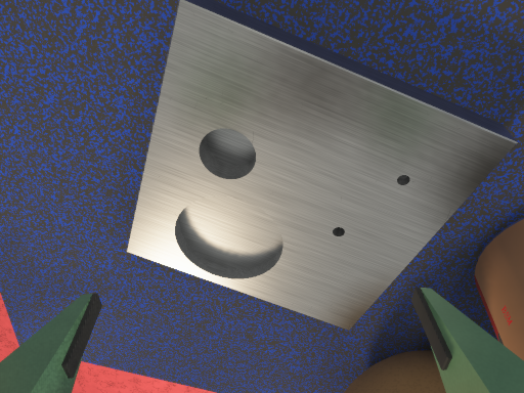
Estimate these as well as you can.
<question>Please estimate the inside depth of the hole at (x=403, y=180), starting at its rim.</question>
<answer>4 mm.</answer>
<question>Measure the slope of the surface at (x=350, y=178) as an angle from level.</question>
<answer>0 deg.</answer>
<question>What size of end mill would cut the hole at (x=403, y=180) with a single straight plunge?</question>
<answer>5 mm.</answer>
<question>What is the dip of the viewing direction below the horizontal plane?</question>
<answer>53 deg.</answer>
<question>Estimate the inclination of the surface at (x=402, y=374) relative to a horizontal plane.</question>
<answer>65 deg.</answer>
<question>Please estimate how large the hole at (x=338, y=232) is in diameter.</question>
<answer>5 mm.</answer>
